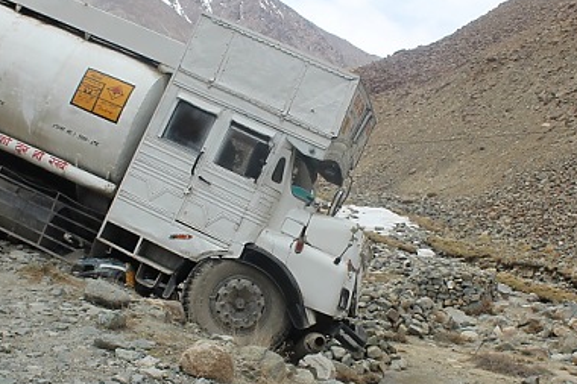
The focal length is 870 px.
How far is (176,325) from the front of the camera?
9.40 metres

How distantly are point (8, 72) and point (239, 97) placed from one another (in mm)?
2953

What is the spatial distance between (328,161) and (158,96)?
2320 mm

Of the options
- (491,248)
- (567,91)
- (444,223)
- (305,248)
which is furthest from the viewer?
(567,91)

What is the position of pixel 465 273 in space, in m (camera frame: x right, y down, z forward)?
(4.52, 2.09, 22.20)

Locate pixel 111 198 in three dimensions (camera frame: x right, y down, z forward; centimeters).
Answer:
(-224, 8, 1110)

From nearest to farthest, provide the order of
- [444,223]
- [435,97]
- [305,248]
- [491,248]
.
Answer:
[305,248]
[491,248]
[444,223]
[435,97]

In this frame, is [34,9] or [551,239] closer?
[34,9]

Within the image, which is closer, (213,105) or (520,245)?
(213,105)

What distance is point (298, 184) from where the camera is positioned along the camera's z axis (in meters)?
10.7

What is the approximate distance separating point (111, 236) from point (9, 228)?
139cm

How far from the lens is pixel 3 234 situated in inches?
468

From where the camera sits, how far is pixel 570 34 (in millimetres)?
60389

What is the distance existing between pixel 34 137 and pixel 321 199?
371 cm

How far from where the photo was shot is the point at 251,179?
10543 millimetres

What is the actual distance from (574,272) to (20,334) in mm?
24013

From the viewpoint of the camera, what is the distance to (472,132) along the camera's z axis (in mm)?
53949

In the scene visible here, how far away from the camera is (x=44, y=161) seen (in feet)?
35.9

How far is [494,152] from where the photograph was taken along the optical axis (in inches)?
1901

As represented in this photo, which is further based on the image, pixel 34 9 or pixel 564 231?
pixel 564 231

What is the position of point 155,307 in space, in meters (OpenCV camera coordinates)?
(-1.45, 1.27, 9.59)

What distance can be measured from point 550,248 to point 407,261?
1198 centimetres

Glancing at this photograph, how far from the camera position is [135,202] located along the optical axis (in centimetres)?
1073
